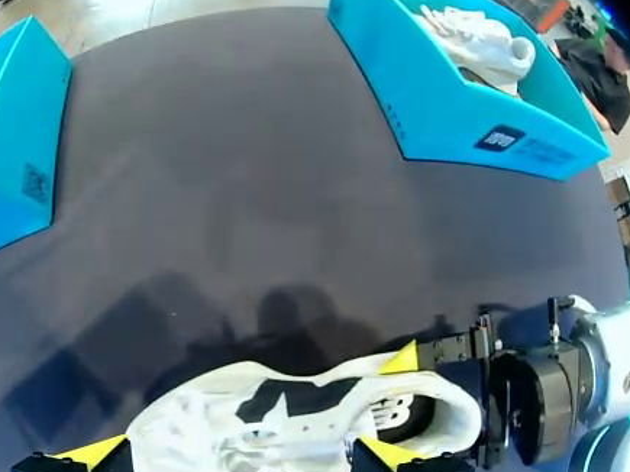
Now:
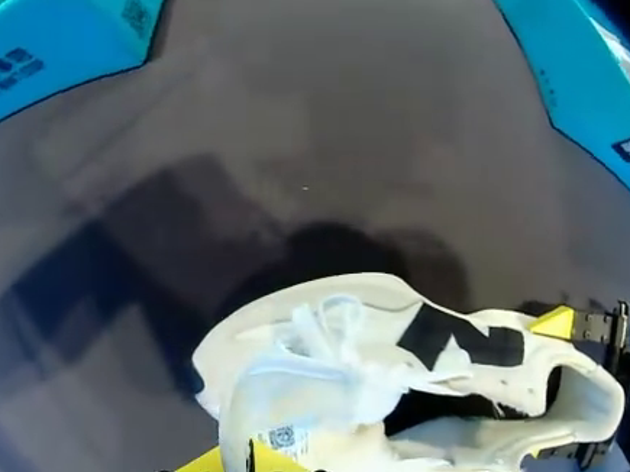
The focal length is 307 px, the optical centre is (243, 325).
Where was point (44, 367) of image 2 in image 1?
hidden
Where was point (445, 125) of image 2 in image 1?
[279, 218]
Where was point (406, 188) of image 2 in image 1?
[248, 291]
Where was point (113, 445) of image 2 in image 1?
out of view
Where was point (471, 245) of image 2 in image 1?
[316, 316]
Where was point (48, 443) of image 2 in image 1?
out of view
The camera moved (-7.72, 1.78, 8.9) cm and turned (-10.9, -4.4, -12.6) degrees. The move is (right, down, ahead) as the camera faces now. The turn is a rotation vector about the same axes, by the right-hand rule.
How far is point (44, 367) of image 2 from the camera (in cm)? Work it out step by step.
Same point in image 1: hidden, so can't triangulate
Depth: about 25.1 cm
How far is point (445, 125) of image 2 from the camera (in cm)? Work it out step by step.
Same point in image 1: (279, 218)
Lens distortion: too large to triangulate
Depth: about 16.3 cm
